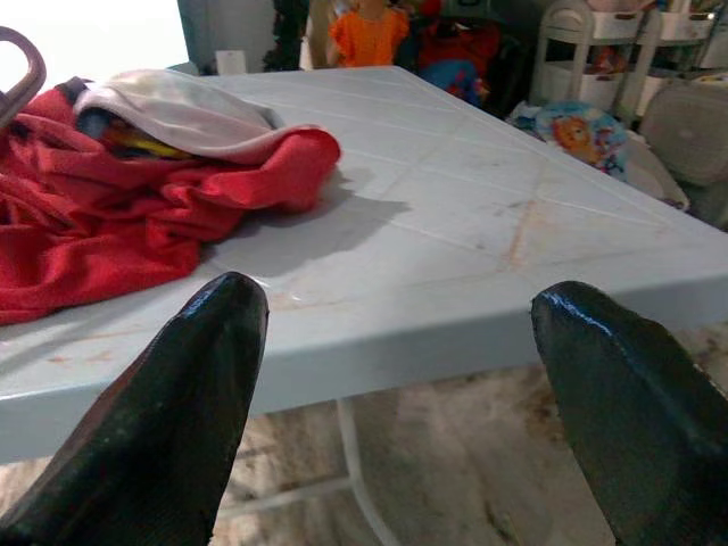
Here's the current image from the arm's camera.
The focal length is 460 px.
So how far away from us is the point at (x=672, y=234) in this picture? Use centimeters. About 30.0 cm.
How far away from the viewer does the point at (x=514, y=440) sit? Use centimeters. About 104.3 cm.
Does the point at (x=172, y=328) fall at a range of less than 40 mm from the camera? No.
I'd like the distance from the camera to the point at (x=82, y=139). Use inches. About 9.7 in.
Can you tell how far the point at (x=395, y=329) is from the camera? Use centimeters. About 21.8 cm.
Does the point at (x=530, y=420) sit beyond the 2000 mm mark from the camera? No.
